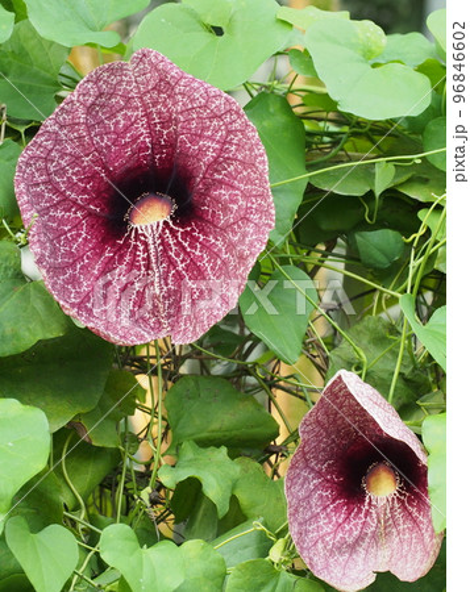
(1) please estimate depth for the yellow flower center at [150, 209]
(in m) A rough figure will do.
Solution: Roughly 0.38 metres.
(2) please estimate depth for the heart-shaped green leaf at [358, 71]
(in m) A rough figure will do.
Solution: Roughly 0.38 metres.
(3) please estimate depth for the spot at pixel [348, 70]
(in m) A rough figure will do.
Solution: Roughly 0.38 metres.
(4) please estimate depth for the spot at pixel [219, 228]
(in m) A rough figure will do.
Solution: Roughly 0.36 metres.
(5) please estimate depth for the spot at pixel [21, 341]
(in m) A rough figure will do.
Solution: Roughly 0.36 metres.
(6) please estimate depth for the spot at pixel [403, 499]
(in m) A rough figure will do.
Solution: Roughly 0.36 metres.
